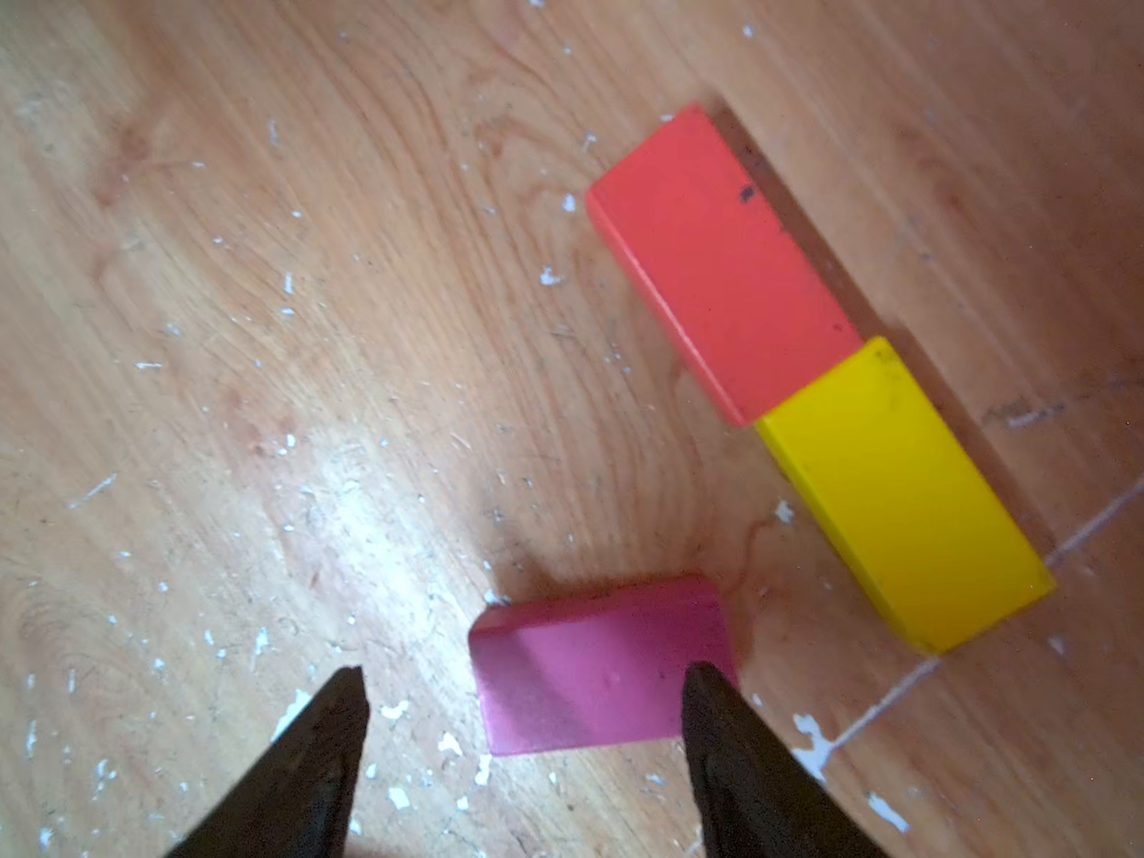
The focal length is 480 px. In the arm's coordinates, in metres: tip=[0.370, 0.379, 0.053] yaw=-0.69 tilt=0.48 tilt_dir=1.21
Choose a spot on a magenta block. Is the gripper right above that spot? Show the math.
Magenta block: at (580, 666)
Spot straight below the gripper: (544, 649)
Offset right in the image: about 0.009 m
Offset up in the image: about -0.003 m
Image right, in the arm's axes = (cos(yaw), sin(yaw)) = (cos(-0.69), sin(-0.69)) = (0.771, -0.637)
Image up, in the arm's axes = (-sin(yaw), cos(yaw)) = (0.637, 0.771)
Move = offset right * image right + offset up * image up = 0.009 * (0.771, -0.637) + (-0.003) * (0.637, 0.771) = (0.005, -0.008) m
New position = tip + move = (0.370, 0.379) + (0.005, -0.008) = (0.375, 0.371) m
Length of the move = sqrt(0.005^2 + (-0.008)^2) = 0.009 m
Lined up (within 0.02 m)? 0.009 < 0.02, so yes
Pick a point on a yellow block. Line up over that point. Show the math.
Yellow block: at (929, 540)
Spot straight below the gripper: (544, 649)
Offset right in the image: about 0.081 m
Offset up in the image: about 0.027 m
Image right, in the arm's axes = (cos(yaw), sin(yaw)) = (cos(-0.69), sin(-0.69)) = (0.771, -0.637)
Image up, in the arm's axes = (-sin(yaw), cos(yaw)) = (0.637, 0.771)
Move = offset right * image right + offset up * image up = 0.081 * (0.771, -0.637) + 0.027 * (0.637, 0.771) = (0.080, -0.031) m
New position = tip + move = (0.370, 0.379) + (0.080, -0.031) = (0.450, 0.348) m
Length of the move = sqrt(0.080^2 + (-0.031)^2) = 0.086 m
Already lined up (within 0.02 m)? 0.086 >= 0.02, so no
